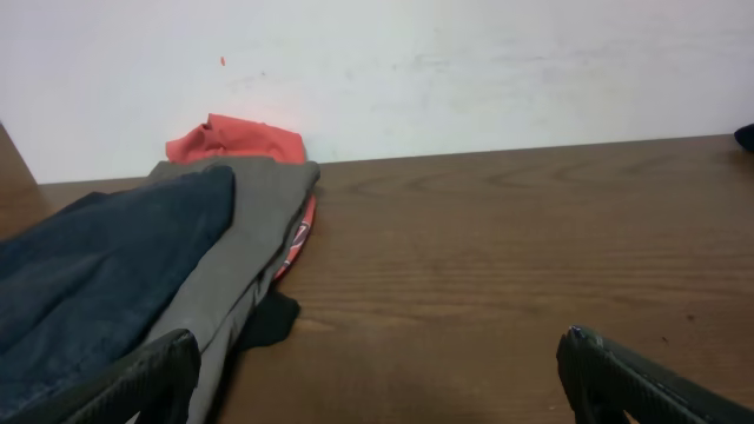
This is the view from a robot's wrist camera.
Operator: Should the hand be moved left or right to match up with the grey cloth at column 224, row 289?
Robot: left
Operator: Compared with the jaws, is the navy cloth at column 96, row 269 on the left or the right?
Robot: left
Operator: Along the gripper's forward direction, how far do the fingertips have left to the navy cloth at column 96, row 269? A rough figure will do. Spell it out.
Robot: two hundred ten millimetres
